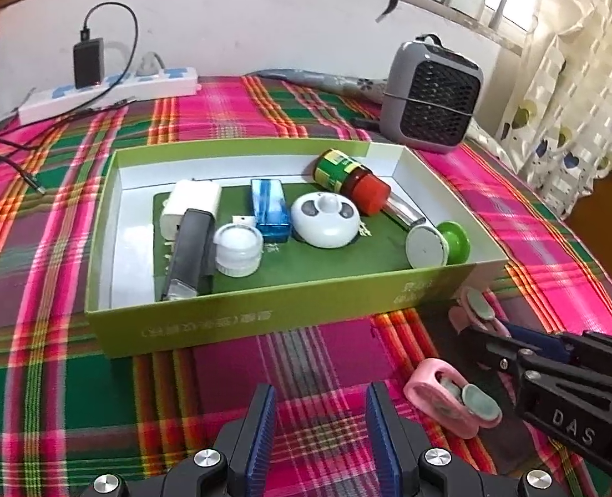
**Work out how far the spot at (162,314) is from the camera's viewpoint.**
It's 12.7 cm away.

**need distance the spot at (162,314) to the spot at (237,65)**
Approximately 51.8 cm.

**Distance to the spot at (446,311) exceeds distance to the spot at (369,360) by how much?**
3.6 cm, approximately.

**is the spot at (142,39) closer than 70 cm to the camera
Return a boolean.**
true

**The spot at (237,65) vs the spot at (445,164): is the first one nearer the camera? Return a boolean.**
false

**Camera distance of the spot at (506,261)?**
Looks like 19.9 cm.

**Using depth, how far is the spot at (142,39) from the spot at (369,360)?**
The distance is about 56.6 cm.

